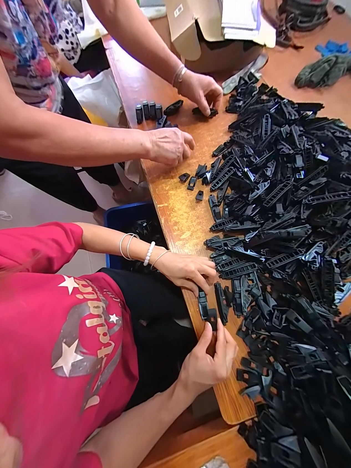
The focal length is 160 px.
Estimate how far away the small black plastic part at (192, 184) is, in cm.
43.4
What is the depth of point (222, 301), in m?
0.323
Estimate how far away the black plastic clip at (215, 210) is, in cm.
39.8
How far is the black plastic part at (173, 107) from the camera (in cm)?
51.3
